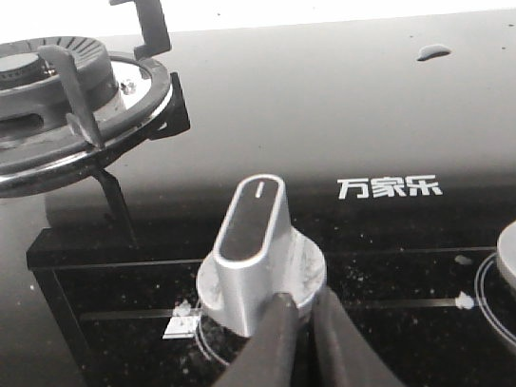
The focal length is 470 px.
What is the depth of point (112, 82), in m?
0.317
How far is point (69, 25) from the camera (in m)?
0.541
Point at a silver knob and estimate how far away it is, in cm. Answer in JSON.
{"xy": [260, 257], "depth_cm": 13.6}
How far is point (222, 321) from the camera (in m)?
0.148
